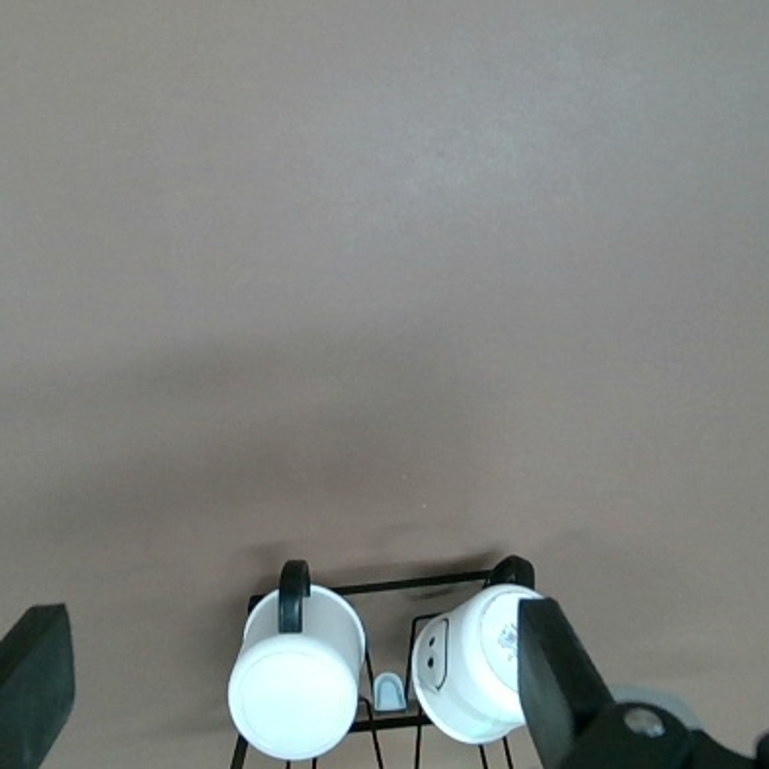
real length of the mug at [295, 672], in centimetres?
11.9
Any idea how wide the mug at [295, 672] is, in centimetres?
7.8
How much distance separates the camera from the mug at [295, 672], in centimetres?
48.5
